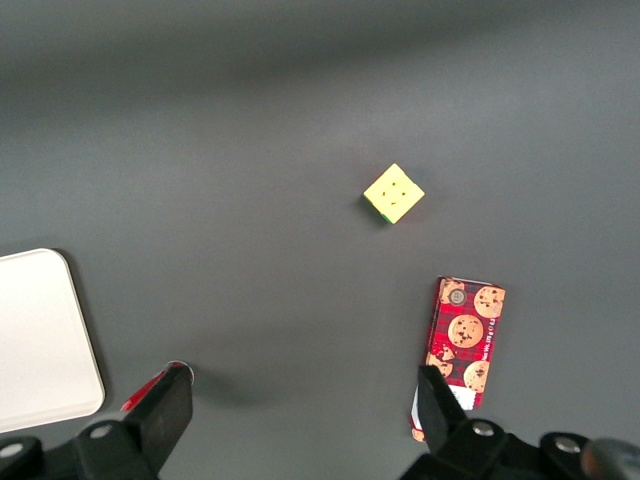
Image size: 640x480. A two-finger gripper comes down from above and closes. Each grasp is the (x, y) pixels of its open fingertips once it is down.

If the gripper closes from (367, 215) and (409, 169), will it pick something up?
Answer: Yes

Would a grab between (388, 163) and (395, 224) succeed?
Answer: Yes

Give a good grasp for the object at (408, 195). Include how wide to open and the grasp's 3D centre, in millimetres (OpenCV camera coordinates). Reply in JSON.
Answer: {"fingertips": [[371, 175], [409, 214]], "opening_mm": 76, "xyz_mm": [90, -62, 528]}

